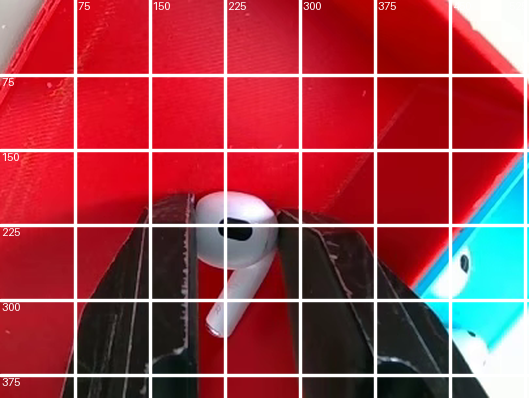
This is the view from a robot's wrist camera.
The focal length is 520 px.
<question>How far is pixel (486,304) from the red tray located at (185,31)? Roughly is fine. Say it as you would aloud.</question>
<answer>Eleven centimetres.</answer>
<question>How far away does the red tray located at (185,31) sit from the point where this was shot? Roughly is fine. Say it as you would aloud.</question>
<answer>Nine centimetres.</answer>
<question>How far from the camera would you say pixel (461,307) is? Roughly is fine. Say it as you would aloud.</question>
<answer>Fourteen centimetres.</answer>
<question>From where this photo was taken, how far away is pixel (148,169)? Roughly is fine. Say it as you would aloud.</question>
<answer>Ten centimetres.</answer>
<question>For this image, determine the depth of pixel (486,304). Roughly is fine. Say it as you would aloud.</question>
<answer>Fourteen centimetres.</answer>
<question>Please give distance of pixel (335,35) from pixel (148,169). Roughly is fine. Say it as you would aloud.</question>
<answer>Four centimetres.</answer>
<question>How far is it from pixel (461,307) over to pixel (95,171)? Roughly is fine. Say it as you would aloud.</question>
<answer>Ten centimetres.</answer>
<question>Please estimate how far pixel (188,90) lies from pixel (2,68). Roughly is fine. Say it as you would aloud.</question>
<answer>Three centimetres.</answer>
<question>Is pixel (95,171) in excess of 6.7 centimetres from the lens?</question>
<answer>Yes.</answer>
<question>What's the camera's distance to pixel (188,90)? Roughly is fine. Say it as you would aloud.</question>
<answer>Nine centimetres.</answer>
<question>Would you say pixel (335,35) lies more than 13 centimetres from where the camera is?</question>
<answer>No.</answer>
